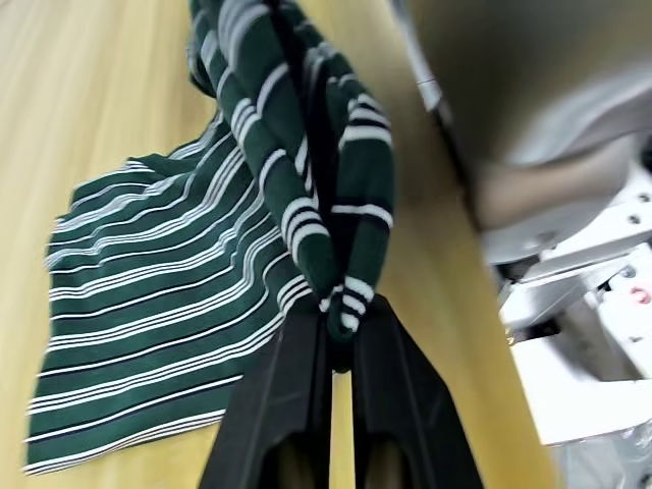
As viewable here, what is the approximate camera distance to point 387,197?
79 mm

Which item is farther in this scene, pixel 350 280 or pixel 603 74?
pixel 603 74

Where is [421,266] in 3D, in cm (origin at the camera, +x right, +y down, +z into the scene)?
(5.3, 0.1, 18.1)

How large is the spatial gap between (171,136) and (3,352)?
0.238m

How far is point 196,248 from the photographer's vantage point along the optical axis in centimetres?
20.0

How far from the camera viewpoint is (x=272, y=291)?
16.2cm

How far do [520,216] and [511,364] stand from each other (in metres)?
0.084

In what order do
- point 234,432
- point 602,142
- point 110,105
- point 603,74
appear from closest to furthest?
point 234,432
point 603,74
point 602,142
point 110,105

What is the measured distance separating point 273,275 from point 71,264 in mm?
162

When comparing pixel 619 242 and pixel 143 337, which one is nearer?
pixel 143 337

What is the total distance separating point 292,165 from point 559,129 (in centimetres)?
11.0

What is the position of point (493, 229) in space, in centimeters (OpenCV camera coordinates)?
(10.0, -2.2, 19.0)

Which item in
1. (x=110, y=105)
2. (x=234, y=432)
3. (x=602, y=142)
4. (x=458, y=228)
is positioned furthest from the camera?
(x=110, y=105)

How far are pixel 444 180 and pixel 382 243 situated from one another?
0.145 m

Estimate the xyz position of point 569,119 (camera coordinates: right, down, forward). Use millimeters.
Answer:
(91, -56, 118)

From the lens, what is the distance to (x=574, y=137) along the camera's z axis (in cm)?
12.7

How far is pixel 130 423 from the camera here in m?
0.162

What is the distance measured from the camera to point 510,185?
0.560 feet

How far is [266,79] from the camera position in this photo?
0.094 m

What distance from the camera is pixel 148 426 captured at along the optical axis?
0.161 metres

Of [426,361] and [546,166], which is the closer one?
[426,361]

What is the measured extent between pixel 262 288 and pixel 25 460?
0.595 feet

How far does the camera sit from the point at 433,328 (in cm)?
16.8
